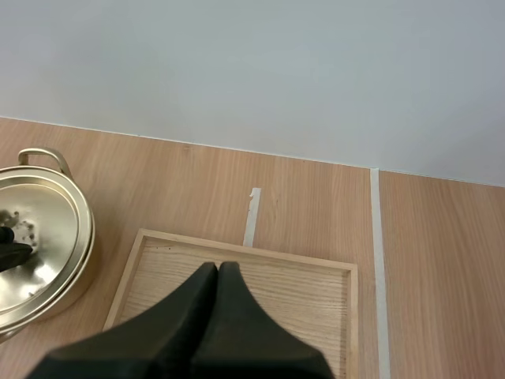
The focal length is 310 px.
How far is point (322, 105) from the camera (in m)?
0.35
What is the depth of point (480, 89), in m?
0.30
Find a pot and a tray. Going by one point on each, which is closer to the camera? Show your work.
Pot: at (46, 237), depth ≈ 30.7 cm
Tray: at (237, 244), depth ≈ 38.5 cm
Depths: 30.7 < 38.5
Closer to the camera: pot
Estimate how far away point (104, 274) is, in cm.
36.3
